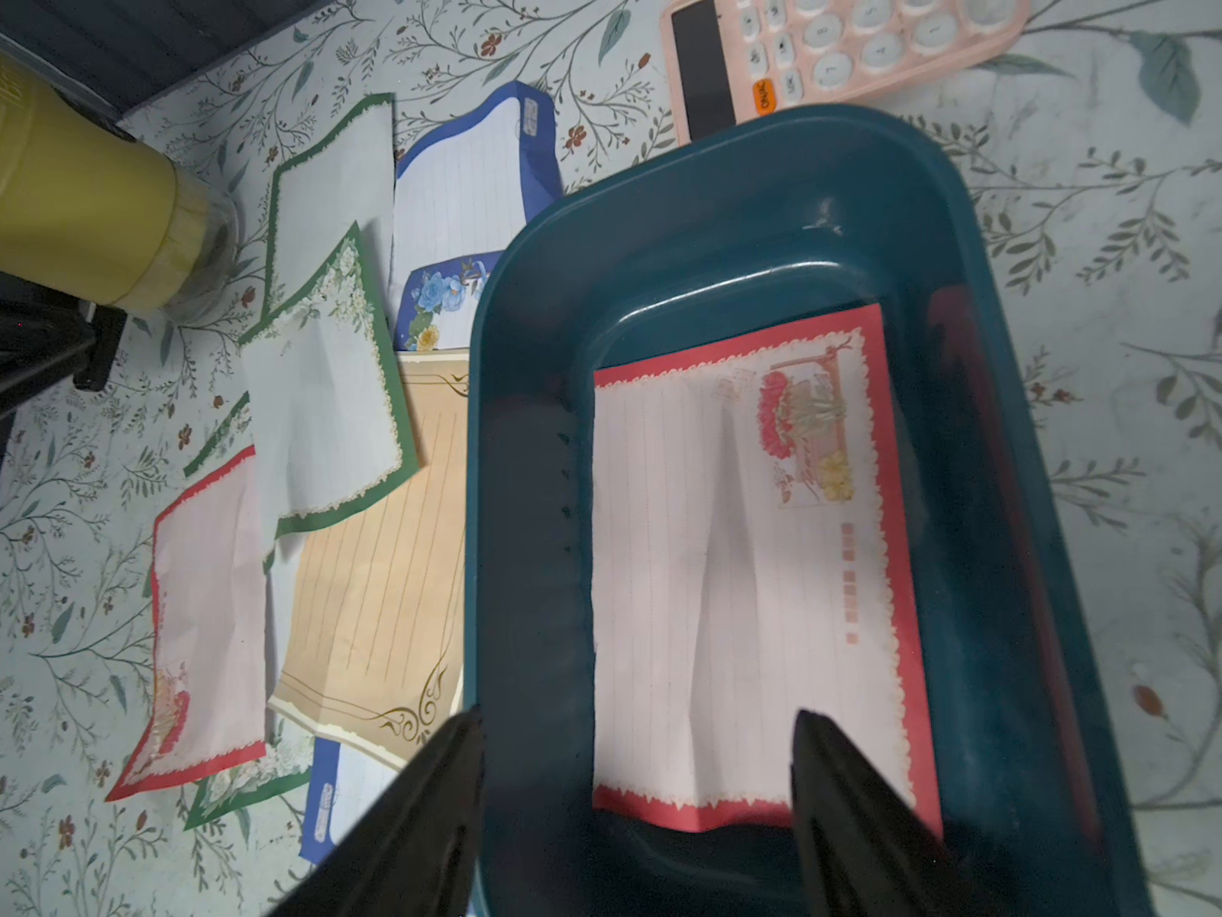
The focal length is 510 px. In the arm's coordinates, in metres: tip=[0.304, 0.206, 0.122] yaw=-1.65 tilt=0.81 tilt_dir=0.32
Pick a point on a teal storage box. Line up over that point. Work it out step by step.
Teal storage box: at (724, 158)
Spot straight below the gripper: (753, 675)
Offset right in the picture ≈ 0.008 m, after correcting for the viewing angle (in raw pixels, the point is left of the landing spot)
Offset up in the picture ≈ 0.161 m
Picture right, in the arm's axes = (cos(yaw), sin(yaw)) = (cos(-1.65), sin(-1.65)) = (-0.079, -0.997)
Picture up, in the arm's axes = (-sin(yaw), cos(yaw)) = (0.997, -0.079)
Move = offset right × picture right + offset up × picture up = 0.008 × (-0.079, -0.997) + 0.161 × (0.997, -0.079) = (0.160, -0.021) m
Target = tip + move = (0.304, 0.206) + (0.160, -0.021) = (0.464, 0.185) m
Length of the move = √(0.160² + (-0.021)²) = 0.161 m
Lined up already (within 0.02 m)? 0.161 ≥ 0.02, so no
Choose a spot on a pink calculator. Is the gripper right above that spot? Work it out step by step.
Pink calculator: at (846, 47)
Spot straight below the gripper: (753, 675)
Offset right in the picture ≈ 0.054 m
Offset up in the picture ≈ 0.235 m
Picture right, in the arm's axes = (cos(yaw), sin(yaw)) = (cos(-1.65), sin(-1.65)) = (-0.079, -0.997)
Picture up, in the arm's axes = (-sin(yaw), cos(yaw)) = (0.997, -0.079)
Move = offset right × picture right + offset up × picture up = 0.054 × (-0.079, -0.997) + 0.235 × (0.997, -0.079) = (0.230, -0.072) m
Target = tip + move = (0.304, 0.206) + (0.230, -0.072) = (0.534, 0.134) m
Length of the move = √(0.230² + (-0.072)²) = 0.241 m
Lined up (within 0.02 m)? 0.241 ≥ 0.02, so no
